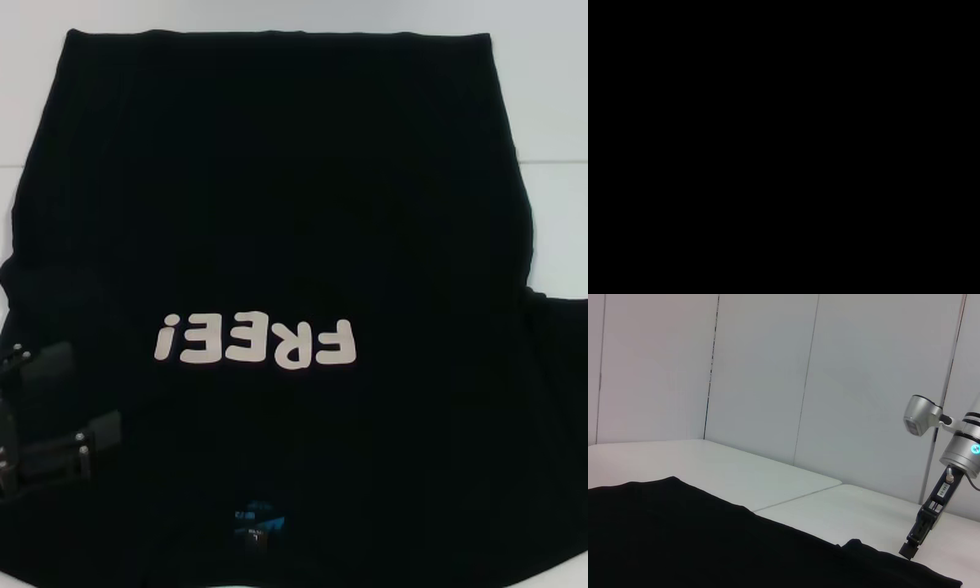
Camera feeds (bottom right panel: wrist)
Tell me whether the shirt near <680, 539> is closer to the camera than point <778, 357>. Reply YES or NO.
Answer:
YES
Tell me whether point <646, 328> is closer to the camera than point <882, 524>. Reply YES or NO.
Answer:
NO
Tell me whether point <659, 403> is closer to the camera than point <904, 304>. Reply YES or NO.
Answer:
NO
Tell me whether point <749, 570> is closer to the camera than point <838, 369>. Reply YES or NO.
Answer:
YES
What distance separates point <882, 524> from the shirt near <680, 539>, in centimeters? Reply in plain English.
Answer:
Going straight from point <882, 524> to the shirt near <680, 539> covers 40 cm.
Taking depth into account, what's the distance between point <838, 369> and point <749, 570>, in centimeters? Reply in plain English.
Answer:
The distance from point <838, 369> to point <749, 570> is 69 cm.
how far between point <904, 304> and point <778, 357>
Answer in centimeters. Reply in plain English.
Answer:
A string stretched from point <904, 304> to point <778, 357> would measure 38 cm.
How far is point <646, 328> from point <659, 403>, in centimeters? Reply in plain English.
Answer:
From point <646, 328> to point <659, 403> it is 22 cm.
